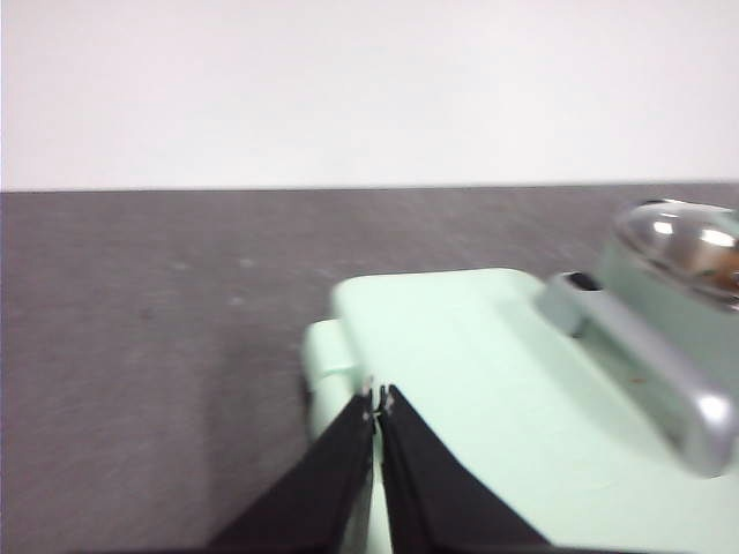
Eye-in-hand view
Input: Camera distance of the griddle cover near column 485, row 382?
Output: about 29.1 cm
Input: distance camera the point at column 611, row 335
Output: about 29.5 cm
Input: What is the distance between the camera and the point at column 301, row 37?
Output: about 63.1 cm
Input: Estimate how far from the lens the point at column 67, row 140 is.
Output: about 61.0 cm
Input: Compute the norm of the vector from the griddle cover near column 485, row 382 to the point at column 611, row 335.
Output: about 7.6 cm
